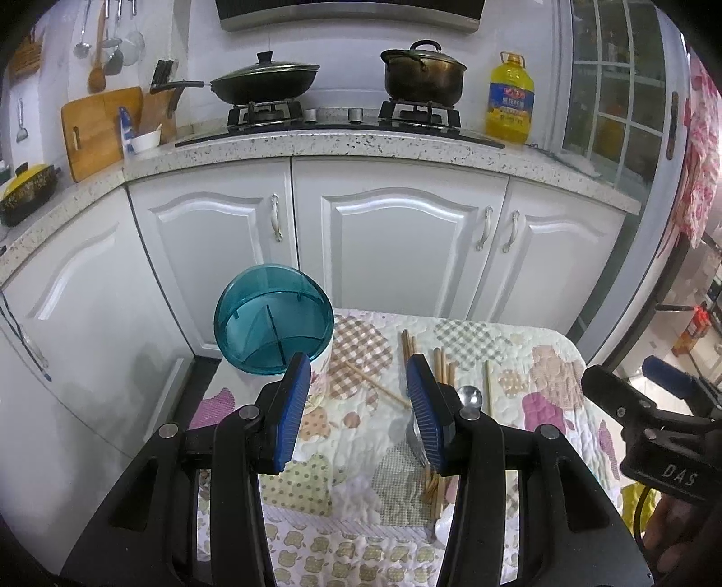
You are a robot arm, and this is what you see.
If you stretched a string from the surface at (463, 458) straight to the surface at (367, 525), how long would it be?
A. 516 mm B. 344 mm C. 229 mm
C
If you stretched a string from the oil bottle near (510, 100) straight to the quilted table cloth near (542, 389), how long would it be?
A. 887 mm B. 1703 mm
A
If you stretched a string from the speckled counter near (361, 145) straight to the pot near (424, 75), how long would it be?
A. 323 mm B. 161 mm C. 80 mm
A
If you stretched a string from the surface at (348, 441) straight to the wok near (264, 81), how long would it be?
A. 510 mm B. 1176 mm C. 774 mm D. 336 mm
C
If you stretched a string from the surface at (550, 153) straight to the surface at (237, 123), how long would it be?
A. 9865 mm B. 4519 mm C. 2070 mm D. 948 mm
D
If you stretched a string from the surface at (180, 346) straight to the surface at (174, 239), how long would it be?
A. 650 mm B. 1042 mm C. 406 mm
C
